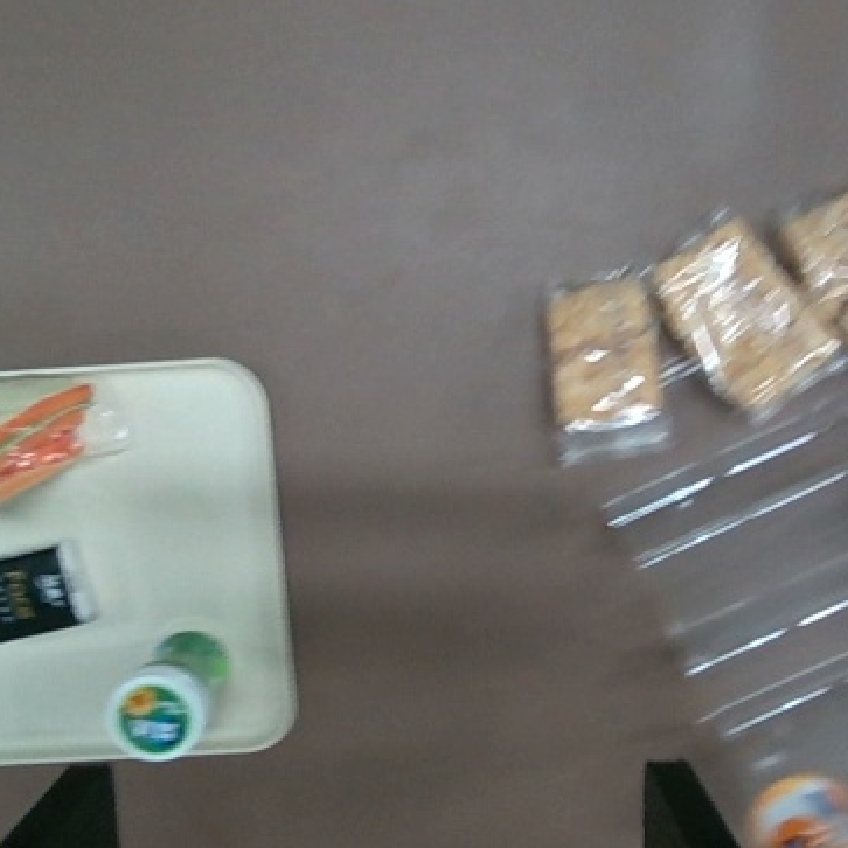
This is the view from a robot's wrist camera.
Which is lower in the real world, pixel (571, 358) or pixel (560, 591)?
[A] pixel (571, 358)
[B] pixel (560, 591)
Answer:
B
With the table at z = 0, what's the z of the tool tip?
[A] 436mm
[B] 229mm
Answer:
A
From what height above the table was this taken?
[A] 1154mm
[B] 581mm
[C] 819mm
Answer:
B
